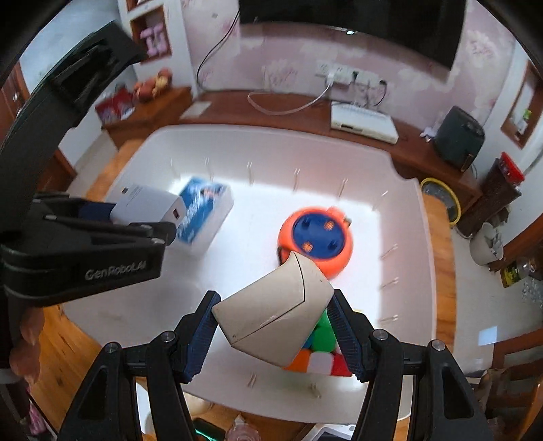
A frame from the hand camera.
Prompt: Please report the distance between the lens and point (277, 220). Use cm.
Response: roughly 24.6 centimeters

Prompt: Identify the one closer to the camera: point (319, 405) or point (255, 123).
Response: point (319, 405)

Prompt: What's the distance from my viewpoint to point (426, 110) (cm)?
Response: roughly 76.6 centimeters

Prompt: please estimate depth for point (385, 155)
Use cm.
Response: roughly 18.7 centimeters

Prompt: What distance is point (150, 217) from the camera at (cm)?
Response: roughly 13.8 centimeters

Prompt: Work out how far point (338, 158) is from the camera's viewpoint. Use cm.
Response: roughly 20.7 centimeters

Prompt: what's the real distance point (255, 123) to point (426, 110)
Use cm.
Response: roughly 96.1 centimeters

